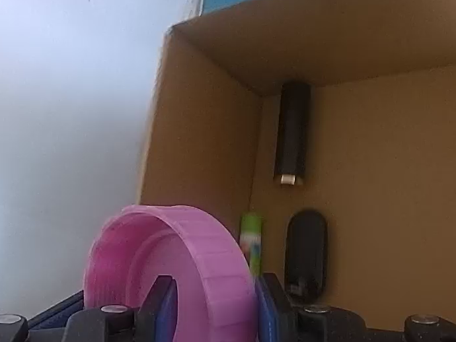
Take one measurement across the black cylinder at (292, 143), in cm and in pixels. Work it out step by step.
Actual size ~ 7.7 cm
Endpoints: (288, 186), (298, 81)
Size in the image = sqrt((298 - 288)**2 + (186 - 81)**2) = 105 px
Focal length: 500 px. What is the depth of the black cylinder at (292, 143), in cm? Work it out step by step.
Depth = focal length * actual size / size in the image = 500 * 7.7 / 105 = 36.7 cm
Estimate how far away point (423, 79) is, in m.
0.308
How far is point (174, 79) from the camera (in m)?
0.311
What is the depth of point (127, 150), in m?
1.023
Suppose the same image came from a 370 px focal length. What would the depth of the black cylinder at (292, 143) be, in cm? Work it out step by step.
Depth = focal length * actual size / size in the image = 370 * 7.7 / 105 = 27.1 cm
